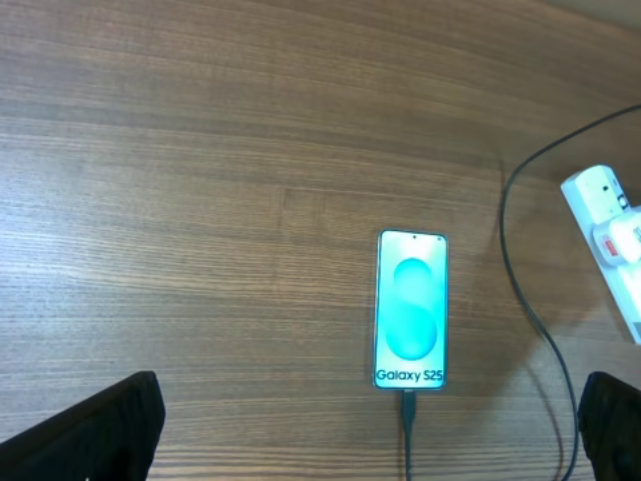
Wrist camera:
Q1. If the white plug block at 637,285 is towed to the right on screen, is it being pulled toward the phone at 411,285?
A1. no

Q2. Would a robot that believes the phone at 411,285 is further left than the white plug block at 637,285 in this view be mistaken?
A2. no

